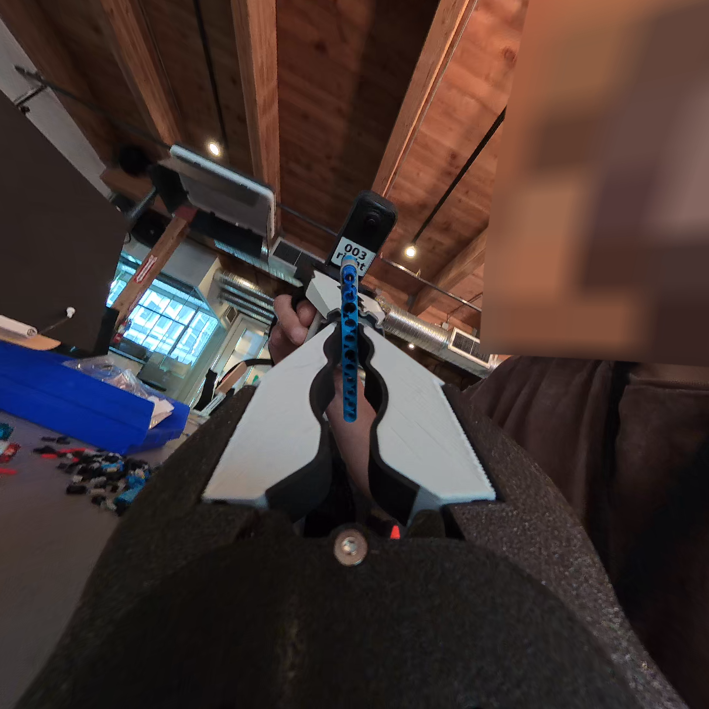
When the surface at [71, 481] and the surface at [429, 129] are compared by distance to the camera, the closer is the surface at [71, 481].
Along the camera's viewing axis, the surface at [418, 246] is 12 feet out.
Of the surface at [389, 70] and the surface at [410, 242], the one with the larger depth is the surface at [410, 242].
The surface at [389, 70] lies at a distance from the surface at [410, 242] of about 6 feet.
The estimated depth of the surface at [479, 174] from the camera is 9 feet.
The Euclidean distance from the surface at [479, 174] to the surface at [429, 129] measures 2 feet.
